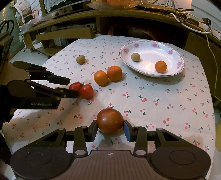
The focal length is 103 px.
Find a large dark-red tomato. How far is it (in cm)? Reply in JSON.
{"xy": [109, 120], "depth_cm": 12.2}
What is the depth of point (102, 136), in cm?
16.2
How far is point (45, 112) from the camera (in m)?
0.197
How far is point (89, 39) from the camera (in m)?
0.412
